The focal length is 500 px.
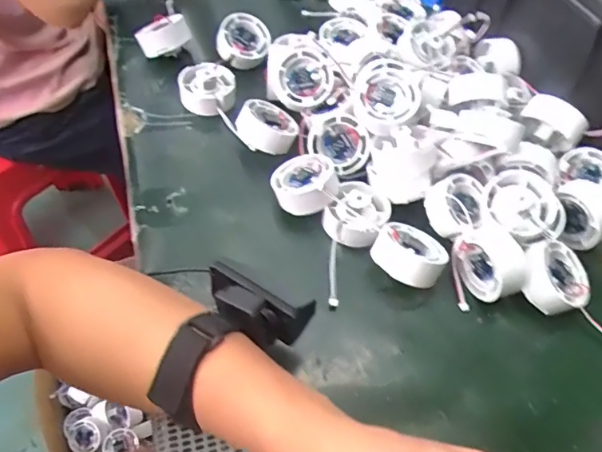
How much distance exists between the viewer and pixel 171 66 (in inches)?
21.54

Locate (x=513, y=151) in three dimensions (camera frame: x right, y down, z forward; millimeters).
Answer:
(188, -66, 440)

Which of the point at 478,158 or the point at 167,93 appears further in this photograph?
the point at 167,93

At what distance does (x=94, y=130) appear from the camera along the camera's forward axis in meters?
0.850

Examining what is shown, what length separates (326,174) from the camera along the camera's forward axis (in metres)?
0.414

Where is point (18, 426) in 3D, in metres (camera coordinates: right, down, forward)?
(-0.566, 0.401, 0.998)

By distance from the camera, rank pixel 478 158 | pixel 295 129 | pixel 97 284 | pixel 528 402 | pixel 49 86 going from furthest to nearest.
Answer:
pixel 49 86 > pixel 295 129 > pixel 478 158 > pixel 528 402 > pixel 97 284

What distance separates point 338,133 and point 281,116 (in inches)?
2.61

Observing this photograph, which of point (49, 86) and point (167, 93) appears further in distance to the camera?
point (49, 86)

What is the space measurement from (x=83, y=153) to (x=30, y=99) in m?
0.127

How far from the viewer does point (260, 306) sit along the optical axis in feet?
1.003

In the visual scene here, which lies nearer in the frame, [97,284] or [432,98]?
[97,284]

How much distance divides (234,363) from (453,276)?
0.212m

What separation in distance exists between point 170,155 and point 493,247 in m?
0.313

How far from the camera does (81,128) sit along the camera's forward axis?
0.880 meters

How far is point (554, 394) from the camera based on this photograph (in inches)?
13.73

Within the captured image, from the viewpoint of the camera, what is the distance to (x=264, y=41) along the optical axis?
0.566 meters

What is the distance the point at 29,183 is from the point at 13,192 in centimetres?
3.5

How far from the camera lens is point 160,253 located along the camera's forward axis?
1.348ft

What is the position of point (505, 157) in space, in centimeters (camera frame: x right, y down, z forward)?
(18.1, -6.0, 43.9)

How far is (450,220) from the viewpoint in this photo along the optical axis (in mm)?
430

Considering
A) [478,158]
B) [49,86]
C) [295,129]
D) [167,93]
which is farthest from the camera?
[49,86]

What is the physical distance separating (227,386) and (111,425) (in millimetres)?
687
